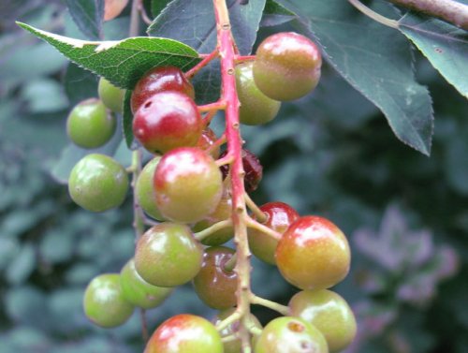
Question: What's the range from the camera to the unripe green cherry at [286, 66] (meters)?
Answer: around 0.120 meters

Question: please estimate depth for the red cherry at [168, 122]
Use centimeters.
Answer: around 11.4 centimeters

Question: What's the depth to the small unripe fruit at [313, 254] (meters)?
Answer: around 0.113 meters

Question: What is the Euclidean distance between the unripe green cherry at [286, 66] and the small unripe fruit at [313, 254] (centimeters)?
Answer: around 2.4 centimeters

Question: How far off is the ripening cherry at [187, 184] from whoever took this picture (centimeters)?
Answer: around 11.0 centimeters

